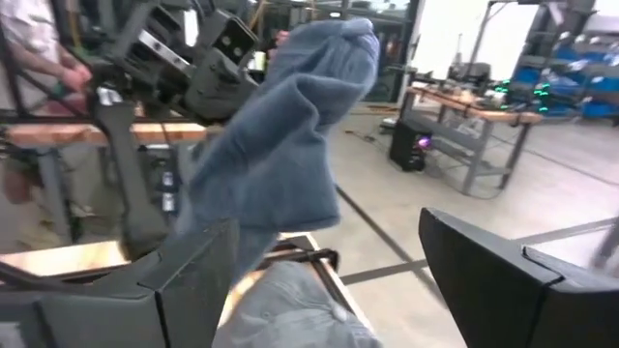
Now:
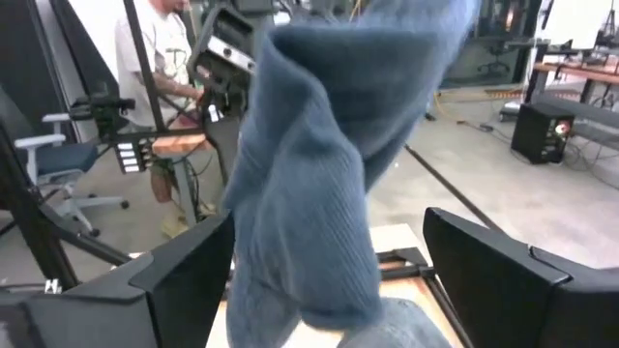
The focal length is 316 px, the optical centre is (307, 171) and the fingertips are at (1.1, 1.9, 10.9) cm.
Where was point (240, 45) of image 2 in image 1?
[166, 41]
